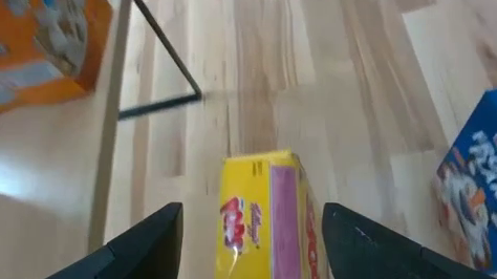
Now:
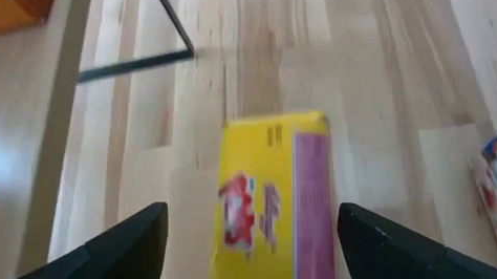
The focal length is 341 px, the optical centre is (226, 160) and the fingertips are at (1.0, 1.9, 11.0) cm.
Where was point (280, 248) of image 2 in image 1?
[262, 247]
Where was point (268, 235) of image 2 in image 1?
[254, 238]
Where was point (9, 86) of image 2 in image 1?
[70, 140]
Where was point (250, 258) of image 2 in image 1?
[241, 255]
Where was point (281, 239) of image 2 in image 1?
[262, 241]
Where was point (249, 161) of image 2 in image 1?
[240, 187]
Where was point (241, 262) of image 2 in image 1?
[236, 258]
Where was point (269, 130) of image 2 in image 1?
[254, 164]
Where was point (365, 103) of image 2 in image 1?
[345, 133]
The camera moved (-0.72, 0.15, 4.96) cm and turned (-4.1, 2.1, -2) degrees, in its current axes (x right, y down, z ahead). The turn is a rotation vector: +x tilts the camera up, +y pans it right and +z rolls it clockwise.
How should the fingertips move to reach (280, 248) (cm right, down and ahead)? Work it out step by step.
In image 1: (262, 247)
Lens distortion: small
With the camera's turn undone = (262, 247) rotated by (4.1, -2.1, 2) degrees = (246, 222)
Parallax in x = 246 - 280 = -34 px
Pixels from centre = 246 - 226 = 20 px
Depth = (focal length * move right - pixels from centre * move ahead) / parallax = (341 * (-0.72) - 20 * 4.96) / (-34) = (-245.52 - 99.2) / (-34) = -344.72 / (-34) = 10.1 cm
Right of the camera = (x - centre x) * depth / focal length = (280 - 226) * 10.1 / 341 = 1.6 cm
Down from the camera = (y - centre y) * depth / focal length = (248 - 160) * 10.1 / 341 = 2.6 cm
From the fingertips = (right, down, depth) - fingertips = (1.6, 2.6, 10.1) - (1.0, 1.9, 11.0) = (0.6, 0.7, -0.9) cm
Is that point where the fingertips would close? yes
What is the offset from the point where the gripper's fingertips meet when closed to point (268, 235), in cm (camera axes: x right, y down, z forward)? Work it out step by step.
In image 1: (254, 238)
Lens distortion: small
With the camera's turn undone = (254, 238) rotated by (4.1, -2.1, 2) degrees = (239, 213)
Parallax in x = 239 - 268 = -29 px
Pixels from centre = 239 - 226 = 13 px
Depth = (focal length * move right - pixels from centre * move ahead) / parallax = (341 * (-0.72) - 13 * 4.96) / (-29) = (-245.52 - 64.48) / (-29) = -310 / (-29) = 10.7 cm
Right of the camera = (x - centre x) * depth / focal length = (268 - 226) * 10.7 / 341 = 1.3 cm
Down from the camera = (y - centre y) * depth / focal length = (235 - 160) * 10.7 / 341 = 2.4 cm
From the fingertips = (right, down, depth) - fingertips = (1.3, 2.4, 10.7) - (1.0, 1.9, 11.0) = (0.3, 0.5, -0.3) cm
Is that point where the fingertips would close? yes
